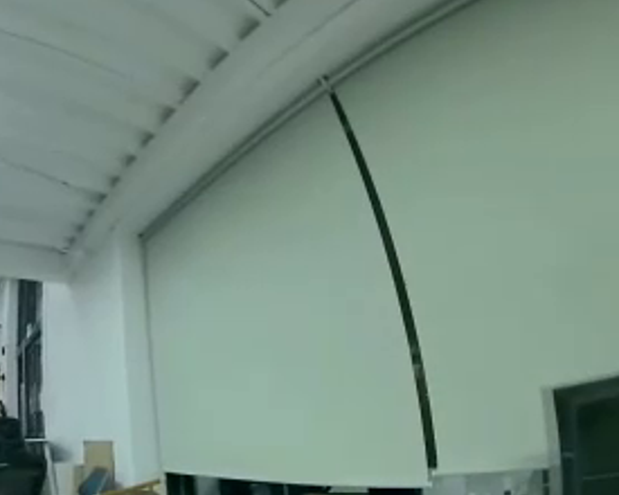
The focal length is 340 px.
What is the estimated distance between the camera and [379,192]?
1466mm

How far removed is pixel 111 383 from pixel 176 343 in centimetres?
63.3

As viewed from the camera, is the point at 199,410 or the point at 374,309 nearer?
the point at 374,309

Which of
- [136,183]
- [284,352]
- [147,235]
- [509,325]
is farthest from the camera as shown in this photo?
[147,235]

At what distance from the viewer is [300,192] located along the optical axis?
5.543ft

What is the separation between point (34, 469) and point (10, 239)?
2332 mm

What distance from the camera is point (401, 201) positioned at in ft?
4.602

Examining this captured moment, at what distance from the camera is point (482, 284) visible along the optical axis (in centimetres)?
115.7

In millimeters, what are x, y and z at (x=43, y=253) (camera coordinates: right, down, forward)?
(-2412, -113, 2626)

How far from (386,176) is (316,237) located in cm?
37.8

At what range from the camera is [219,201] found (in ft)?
6.619

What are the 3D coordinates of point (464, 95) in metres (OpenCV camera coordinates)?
(0.602, -0.595, 1.376)

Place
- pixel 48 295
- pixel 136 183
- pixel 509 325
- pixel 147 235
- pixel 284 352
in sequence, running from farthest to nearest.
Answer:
pixel 48 295 → pixel 147 235 → pixel 136 183 → pixel 284 352 → pixel 509 325

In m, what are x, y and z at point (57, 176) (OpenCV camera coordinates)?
(-1.678, -0.621, 2.052)

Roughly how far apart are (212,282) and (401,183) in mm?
1079

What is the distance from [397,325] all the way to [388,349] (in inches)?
3.72

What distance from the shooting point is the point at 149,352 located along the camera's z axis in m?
2.059

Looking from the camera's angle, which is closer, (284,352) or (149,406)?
(284,352)

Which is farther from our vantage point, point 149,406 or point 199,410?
point 149,406

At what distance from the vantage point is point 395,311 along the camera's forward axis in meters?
1.279

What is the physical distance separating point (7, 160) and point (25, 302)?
15.356 feet

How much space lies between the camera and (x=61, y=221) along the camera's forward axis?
2447mm

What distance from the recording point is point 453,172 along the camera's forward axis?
1.322m
